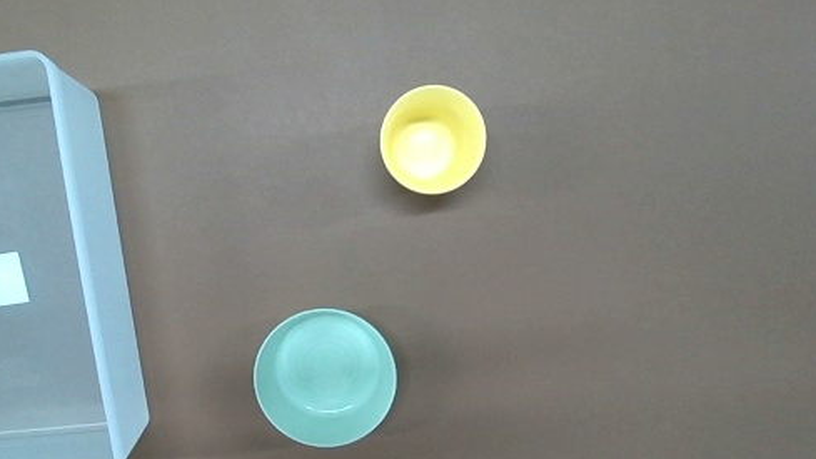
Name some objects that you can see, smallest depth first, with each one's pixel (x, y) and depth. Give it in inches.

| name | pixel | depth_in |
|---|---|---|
| yellow cup | [433, 139] | 20.9 |
| teal bowl | [326, 378] | 23.0 |

